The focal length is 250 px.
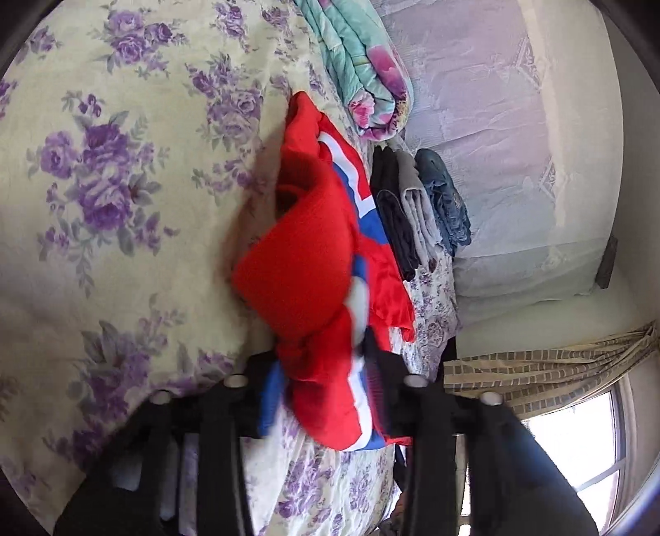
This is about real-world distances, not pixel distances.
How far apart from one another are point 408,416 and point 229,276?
0.094 m

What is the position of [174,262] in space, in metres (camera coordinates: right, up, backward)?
(-0.058, 0.004, -0.084)

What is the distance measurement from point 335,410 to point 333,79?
0.407 metres

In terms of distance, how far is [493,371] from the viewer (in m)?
0.834

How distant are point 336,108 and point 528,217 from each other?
0.891 metres

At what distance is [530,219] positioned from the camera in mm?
742

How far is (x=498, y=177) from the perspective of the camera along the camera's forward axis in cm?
69.8

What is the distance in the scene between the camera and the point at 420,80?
1.848 ft

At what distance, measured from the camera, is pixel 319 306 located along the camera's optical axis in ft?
0.360

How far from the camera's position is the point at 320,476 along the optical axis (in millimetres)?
166

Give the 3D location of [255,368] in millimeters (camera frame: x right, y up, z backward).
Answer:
(-28, -39, -94)

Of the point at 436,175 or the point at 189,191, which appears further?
the point at 436,175

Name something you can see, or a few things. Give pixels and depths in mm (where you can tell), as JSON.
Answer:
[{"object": "pants", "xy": [313, 264], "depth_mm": 107}, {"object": "bed", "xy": [102, 173]}]

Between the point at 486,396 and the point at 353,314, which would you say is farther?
the point at 353,314

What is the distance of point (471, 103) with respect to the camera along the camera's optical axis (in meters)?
0.569

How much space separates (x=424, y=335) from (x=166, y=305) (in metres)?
0.989

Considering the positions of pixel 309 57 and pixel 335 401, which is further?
pixel 309 57

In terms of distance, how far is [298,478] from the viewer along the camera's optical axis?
142 mm
